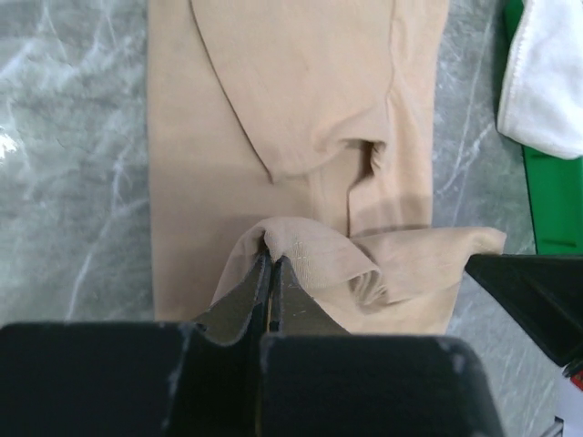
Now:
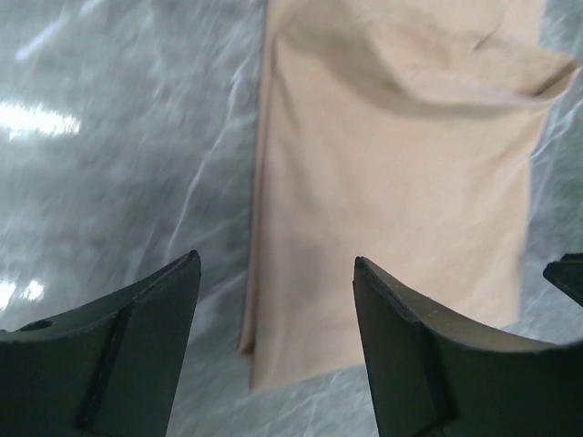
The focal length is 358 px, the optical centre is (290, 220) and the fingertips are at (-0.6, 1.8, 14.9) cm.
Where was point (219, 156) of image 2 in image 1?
[107, 245]
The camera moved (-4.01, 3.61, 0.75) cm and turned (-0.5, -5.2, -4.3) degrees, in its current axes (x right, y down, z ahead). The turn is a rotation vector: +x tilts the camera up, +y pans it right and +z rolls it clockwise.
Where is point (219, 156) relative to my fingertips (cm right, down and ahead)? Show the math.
Same point in image 1: (107, 245)
Lens distortion: small
Without the rotation = (107, 245) rotated by (0.5, 5.2, 4.3) degrees = (145, 229)
Parallax in x = 145 − 219 = -74 px
Pixels from centre = 145 − 290 = -145 px
Depth = (focal length × move right − pixels from centre × move ahead) ÷ parallax = (358 × (-4.01) − (-145) × 0.75) ÷ (-74) = (-1435.58 − (-108.75)) ÷ (-74) = -1326.83 ÷ (-74) = 17.9 cm
Right of the camera = (x − centre x) × depth ÷ focal length = (219 − 290) × 17.9 ÷ 358 = -3.5 cm
Down from the camera = (y − centre y) × depth ÷ focal length = (156 − 220) × 17.9 ÷ 358 = -3.2 cm
Offset = (right, down, depth) − fingertips = (-3.5, -3.2, 17.9) − (-0.6, 1.8, 14.9) = (-2.9, -5.0, 3.0) cm
Between the fingers? no
